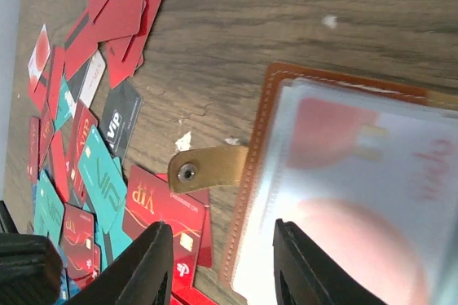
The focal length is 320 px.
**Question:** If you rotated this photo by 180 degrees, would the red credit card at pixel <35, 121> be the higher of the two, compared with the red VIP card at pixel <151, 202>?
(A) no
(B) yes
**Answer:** (A)

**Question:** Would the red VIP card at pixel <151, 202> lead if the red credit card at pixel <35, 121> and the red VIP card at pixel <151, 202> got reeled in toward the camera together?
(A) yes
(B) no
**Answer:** (A)

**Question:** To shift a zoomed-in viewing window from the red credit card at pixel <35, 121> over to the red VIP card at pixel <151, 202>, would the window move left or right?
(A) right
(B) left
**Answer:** (A)

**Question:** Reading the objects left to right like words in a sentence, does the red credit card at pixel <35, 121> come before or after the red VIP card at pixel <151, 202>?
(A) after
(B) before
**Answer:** (B)

